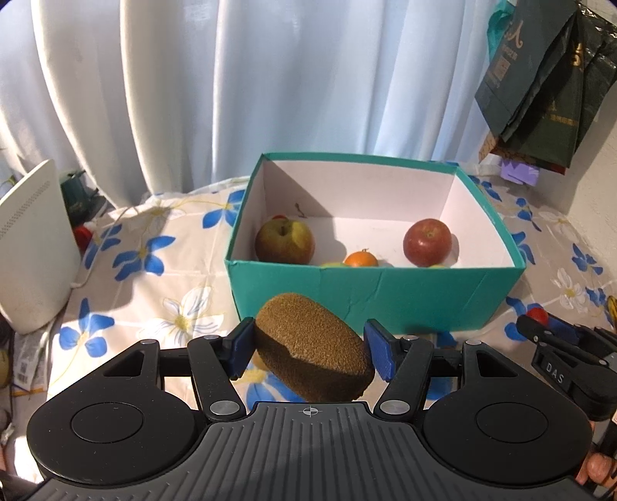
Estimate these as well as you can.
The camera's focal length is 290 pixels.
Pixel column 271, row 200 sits 41.4 centimetres from the camera.
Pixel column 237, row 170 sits 51.9 centimetres from the camera.
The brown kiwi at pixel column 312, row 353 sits 12.0 centimetres from the camera.
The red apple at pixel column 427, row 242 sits 33.7 centimetres from the camera.
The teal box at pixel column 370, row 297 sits 24.2 centimetres from the camera.
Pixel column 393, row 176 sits 38.0 centimetres from the camera.
